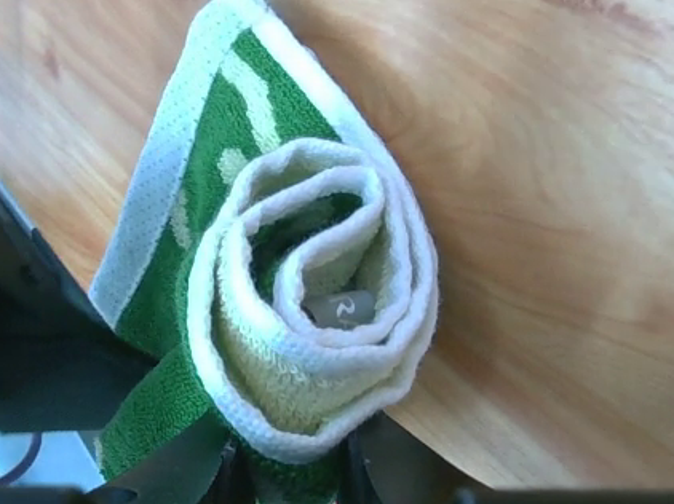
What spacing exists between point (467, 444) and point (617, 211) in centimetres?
6.4

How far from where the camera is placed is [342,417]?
0.105 meters

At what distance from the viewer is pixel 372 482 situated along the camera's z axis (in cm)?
8.0

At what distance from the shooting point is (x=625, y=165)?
0.336 ft

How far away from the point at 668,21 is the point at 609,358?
2.15 inches

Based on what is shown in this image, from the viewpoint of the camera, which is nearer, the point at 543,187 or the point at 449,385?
the point at 543,187

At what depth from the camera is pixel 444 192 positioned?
13.1 centimetres

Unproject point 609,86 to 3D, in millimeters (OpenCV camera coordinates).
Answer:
(43, -26, 102)

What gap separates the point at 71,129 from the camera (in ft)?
0.950

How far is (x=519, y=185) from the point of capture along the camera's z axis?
0.117 metres

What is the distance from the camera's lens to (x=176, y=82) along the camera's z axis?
17.1 cm

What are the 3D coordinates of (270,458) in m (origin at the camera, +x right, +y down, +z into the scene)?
(-0.011, 0.034, 0.100)

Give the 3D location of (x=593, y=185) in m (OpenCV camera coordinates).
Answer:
(0.043, -0.011, 0.107)

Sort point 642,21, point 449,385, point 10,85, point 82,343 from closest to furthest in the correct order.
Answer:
1. point 642,21
2. point 449,385
3. point 82,343
4. point 10,85

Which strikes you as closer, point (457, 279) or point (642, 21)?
point (642, 21)

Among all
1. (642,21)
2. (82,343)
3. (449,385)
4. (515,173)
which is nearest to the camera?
(642,21)

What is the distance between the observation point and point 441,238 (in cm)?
13.4

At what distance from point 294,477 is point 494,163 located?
0.069 metres

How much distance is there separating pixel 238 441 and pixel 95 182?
0.216 metres

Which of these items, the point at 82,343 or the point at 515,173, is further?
the point at 82,343

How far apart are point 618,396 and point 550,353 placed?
14 mm

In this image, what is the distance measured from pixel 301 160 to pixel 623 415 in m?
0.075

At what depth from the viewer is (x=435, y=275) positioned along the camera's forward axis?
113mm
